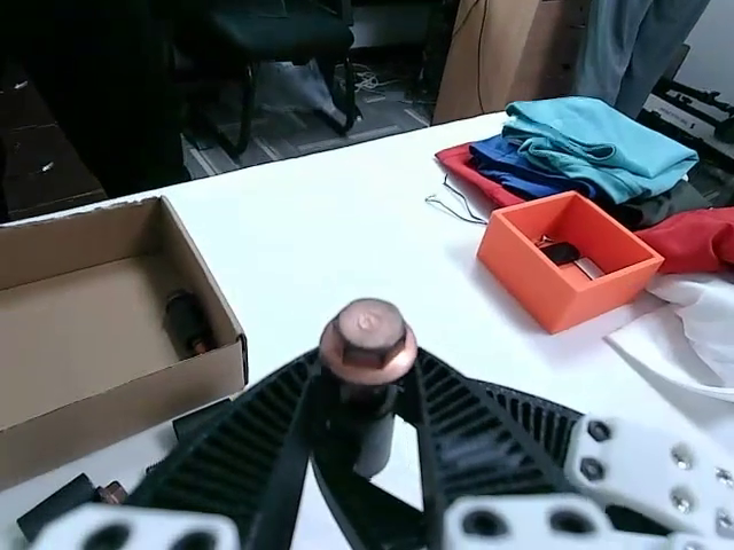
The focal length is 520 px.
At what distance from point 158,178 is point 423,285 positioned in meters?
0.61

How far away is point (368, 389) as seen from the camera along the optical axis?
0.12 meters

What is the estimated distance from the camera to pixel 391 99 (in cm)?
221.1

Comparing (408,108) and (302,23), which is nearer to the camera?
(302,23)

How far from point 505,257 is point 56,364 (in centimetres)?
33.4

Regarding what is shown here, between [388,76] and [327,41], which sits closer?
[327,41]

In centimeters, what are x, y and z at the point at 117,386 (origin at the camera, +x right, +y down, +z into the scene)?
(-13.0, 5.8, 27.0)

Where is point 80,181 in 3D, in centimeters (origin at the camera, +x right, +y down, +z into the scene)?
(-62.7, -20.3, 113.5)

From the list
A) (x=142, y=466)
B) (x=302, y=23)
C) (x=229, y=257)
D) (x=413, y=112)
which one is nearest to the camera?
(x=142, y=466)

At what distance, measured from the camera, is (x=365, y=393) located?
12.1cm

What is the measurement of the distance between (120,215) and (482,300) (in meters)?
0.28

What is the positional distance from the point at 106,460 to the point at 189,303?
109 mm

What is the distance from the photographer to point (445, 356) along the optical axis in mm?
372

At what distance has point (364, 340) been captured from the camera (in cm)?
11.8

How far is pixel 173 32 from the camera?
5.529ft

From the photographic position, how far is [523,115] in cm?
54.6

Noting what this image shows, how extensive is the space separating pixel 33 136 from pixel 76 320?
871 mm

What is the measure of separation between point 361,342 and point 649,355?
1.176 feet

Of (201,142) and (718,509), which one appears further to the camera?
(201,142)

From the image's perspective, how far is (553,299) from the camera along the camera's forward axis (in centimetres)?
39.5

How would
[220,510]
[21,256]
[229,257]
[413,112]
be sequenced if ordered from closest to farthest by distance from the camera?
[220,510]
[21,256]
[229,257]
[413,112]

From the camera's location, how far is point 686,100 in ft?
7.48

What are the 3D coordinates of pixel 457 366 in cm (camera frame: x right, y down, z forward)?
(6.3, 6.5, 36.8)
